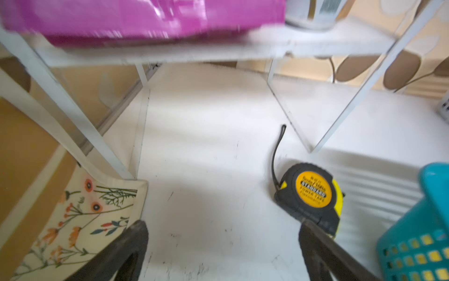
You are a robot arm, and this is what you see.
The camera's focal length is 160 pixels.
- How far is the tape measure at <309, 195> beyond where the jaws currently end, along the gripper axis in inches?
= 3.1
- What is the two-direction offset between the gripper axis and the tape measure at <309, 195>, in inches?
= right: 4.2, down: 2.1
